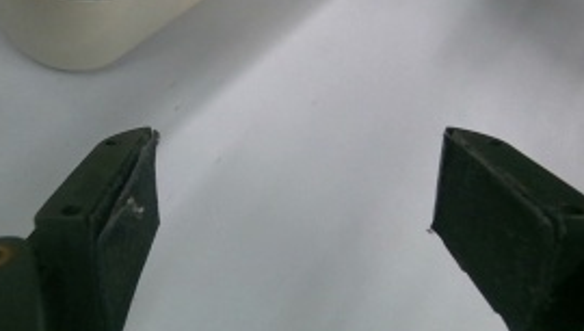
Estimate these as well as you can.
Quick one: depth of the spot at pixel (444, 284)? Tell me briefly. Answer: Roughly 222 millimeters.
Estimate the distance that separates the spot at pixel (124, 241) and the spot at pixel (208, 202). Tell me briefly. Answer: Straight line: 106 millimeters.
Estimate how far from the lens the spot at pixel (561, 59) is. Tell me briefly. Answer: Roughly 301 millimeters from the viewpoint.
distance the spot at pixel (444, 284) and the spot at pixel (435, 280)
Tell me briefly. Answer: That's roughly 5 millimeters.
Quick one: depth of the spot at pixel (29, 107)? Tell me briefly. Answer: I'd say 164 millimeters.
Which is nearer to us in this shot, the spot at pixel (468, 63) or the spot at pixel (124, 241)? Tell me briefly. Answer: The spot at pixel (124, 241) is in front.
Compare the depth of the spot at pixel (435, 280) and the spot at pixel (208, 202). Which is farther? Tell me briefly. Answer: The spot at pixel (435, 280).
